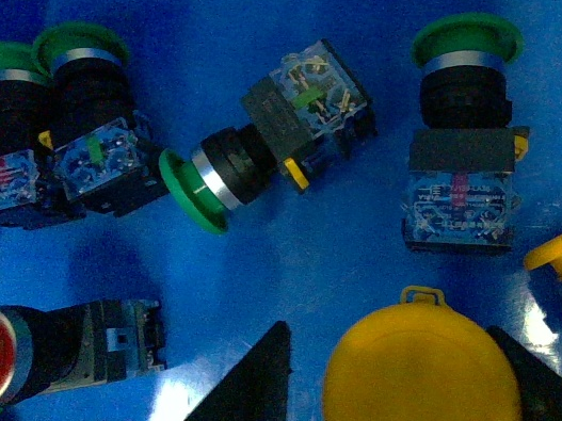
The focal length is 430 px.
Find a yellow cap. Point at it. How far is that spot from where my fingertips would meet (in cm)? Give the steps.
Where the fingertips would meet: at (378, 331), depth: about 10.2 cm
Yellow cap: at (422, 406), depth: about 7.9 cm
Ahead = object depth - fingertip depth = 7.9 - 10.2 = -2.3 cm
Right of the fingertips: about 0.6 cm
Down from the fingertips: about 0.9 cm
Distance = sqrt(ahead^2 + right^2 + down^2) = sqrt((-2.3)^2 + 0.6^2 + 0.9^2) = 2.5 cm
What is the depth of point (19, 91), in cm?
18.4
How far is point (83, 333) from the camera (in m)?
0.147
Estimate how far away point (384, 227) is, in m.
0.171
